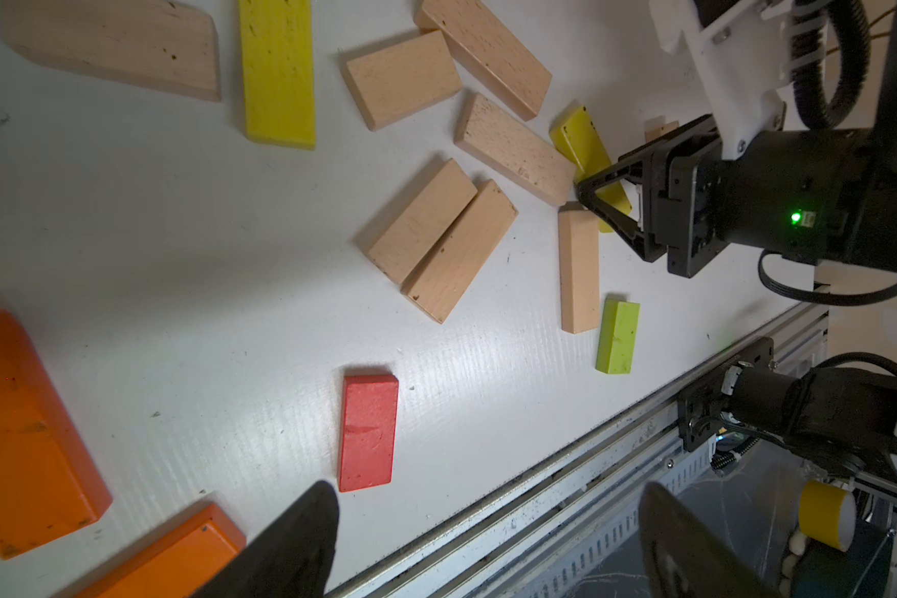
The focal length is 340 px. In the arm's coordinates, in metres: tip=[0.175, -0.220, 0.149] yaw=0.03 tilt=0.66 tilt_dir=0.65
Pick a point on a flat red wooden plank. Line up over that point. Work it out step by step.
Flat red wooden plank: pixel (368, 431)
Going straight down, the gripper lands at: (378, 381)
Offset right in the picture: about -0.006 m
Offset up in the picture: about -0.027 m
Picture right, in the arm's axes = (cos(yaw), sin(yaw)) = (cos(0.03), sin(0.03)) = (1.000, 0.030)
Picture up, in the arm's axes = (-sin(yaw), cos(yaw)) = (-0.030, 1.000)
Move = offset right * picture right + offset up * picture up = -0.006 * (1.000, 0.030) + (-0.027) * (-0.030, 1.000) = (-0.005, -0.027) m
New position = tip + move = (0.175, -0.220) + (-0.005, -0.027) = (0.170, -0.247) m
Distance to move = sqrt((-0.005)^2 + (-0.027)^2) = 0.027 m
Lined up before moving (within 0.02 m)? 0.027 >= 0.02, so no
